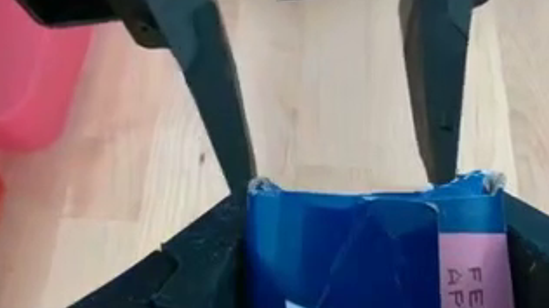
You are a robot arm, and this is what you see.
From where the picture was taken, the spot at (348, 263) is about 76 mm away.
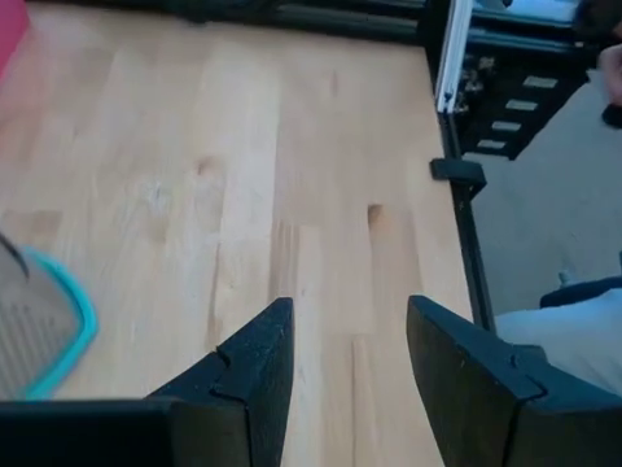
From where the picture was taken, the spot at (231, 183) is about 411 mm away.
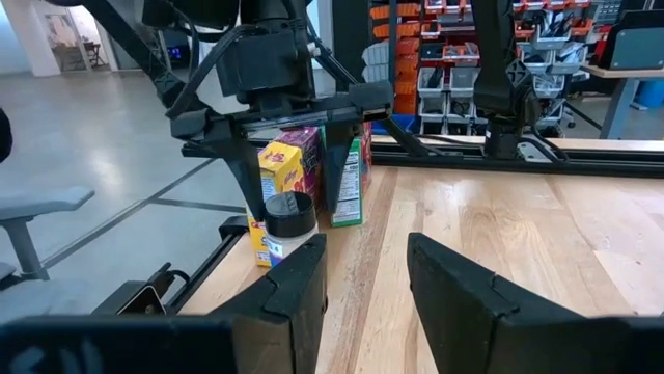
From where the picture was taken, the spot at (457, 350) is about 72 mm away.
